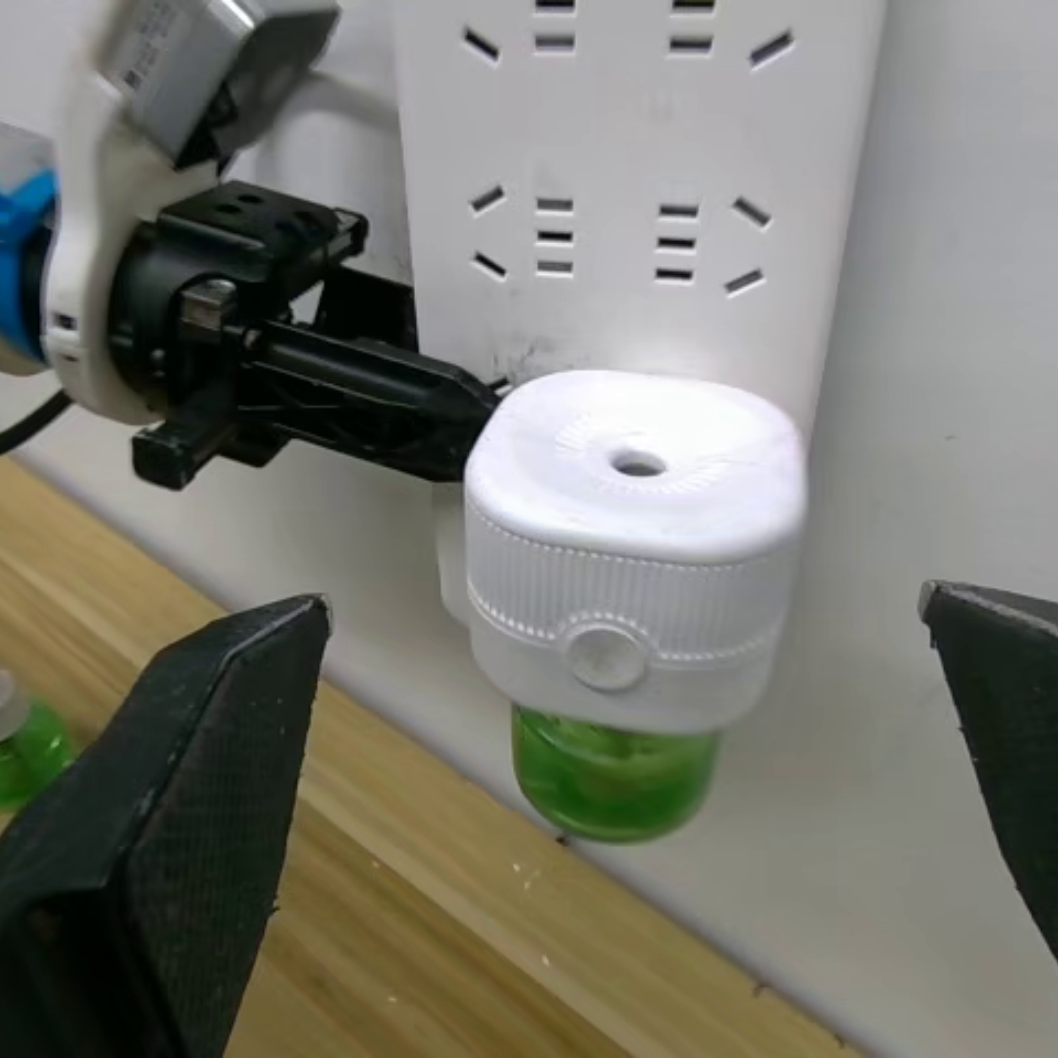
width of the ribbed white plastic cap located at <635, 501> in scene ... 5cm
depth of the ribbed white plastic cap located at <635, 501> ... 13cm
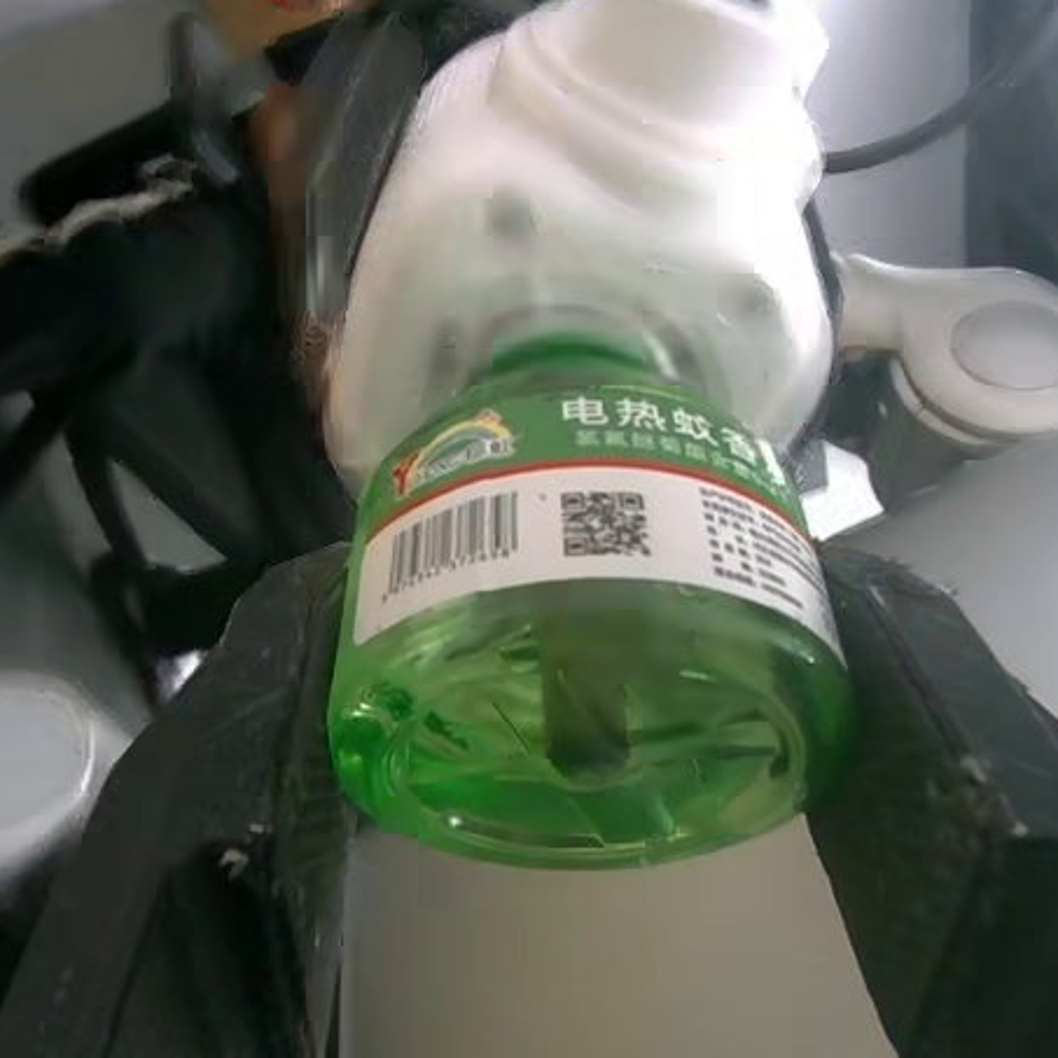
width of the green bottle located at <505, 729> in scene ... 4cm
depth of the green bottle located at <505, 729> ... 7cm
